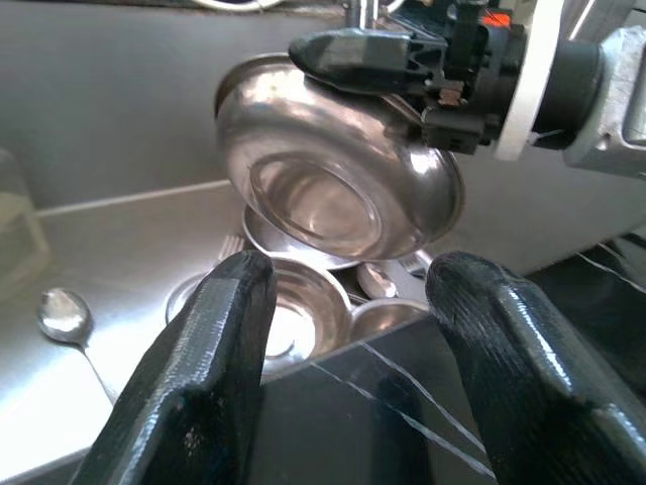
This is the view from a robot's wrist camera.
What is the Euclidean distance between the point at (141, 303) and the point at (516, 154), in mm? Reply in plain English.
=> The distance separating the point at (141, 303) and the point at (516, 154) is roughly 353 millimeters.
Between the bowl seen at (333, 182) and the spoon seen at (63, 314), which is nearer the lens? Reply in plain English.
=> Comparing how far the spoon seen at (63, 314) and the bowl seen at (333, 182) are from the camera, the nearer is the bowl.
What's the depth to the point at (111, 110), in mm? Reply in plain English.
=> The camera sees the point at (111, 110) at a depth of 419 millimeters.
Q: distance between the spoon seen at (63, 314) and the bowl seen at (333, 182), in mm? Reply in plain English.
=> Taking depth into account, the spoon seen at (63, 314) and the bowl seen at (333, 182) are 274 millimeters apart.
